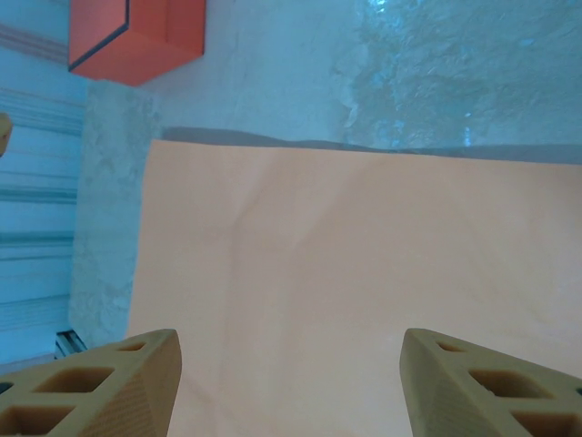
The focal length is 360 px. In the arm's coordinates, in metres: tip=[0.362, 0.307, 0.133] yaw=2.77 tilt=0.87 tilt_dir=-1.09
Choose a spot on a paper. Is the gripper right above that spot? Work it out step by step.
Paper: at (289, 263)
Where the gripper would land: (448, 294)
Error right in the image ~ -0.109 m
Error up in the image ~ 0.011 m
Image right, in the arm's axes = (cos(yaw), sin(yaw)) = (cos(2.77), sin(2.77)) = (-0.932, 0.363)
Image up, in the arm's axes = (-sin(yaw), cos(yaw)) = (-0.363, -0.932)
Move = error right * image right + error up * image up = -0.109 * (-0.932, 0.363) + 0.011 * (-0.363, -0.932) = (0.098, -0.050) m
Target = tip + move = (0.362, 0.307) + (0.098, -0.050) = (0.460, 0.257) m
Distance to move = sqrt(0.098**2 + (-0.050)**2) = 0.110 m
Lined up (within 0.02 m)? 0.110 >= 0.02, so no
